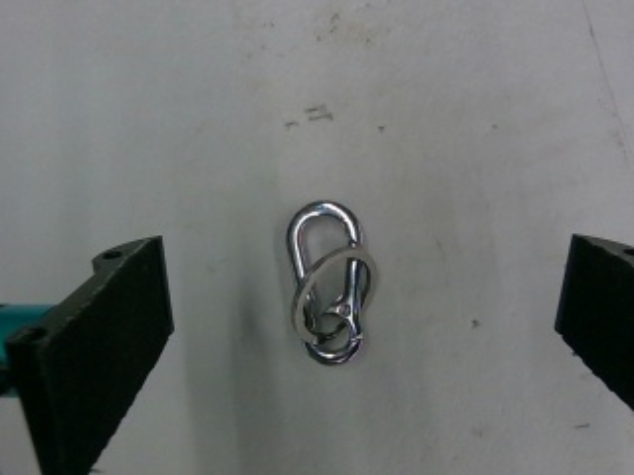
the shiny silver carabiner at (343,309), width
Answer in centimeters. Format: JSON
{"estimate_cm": 2.4}
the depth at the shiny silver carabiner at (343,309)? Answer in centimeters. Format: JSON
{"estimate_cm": 12.9}
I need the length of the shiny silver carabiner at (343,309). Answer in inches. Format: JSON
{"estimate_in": 2.0}
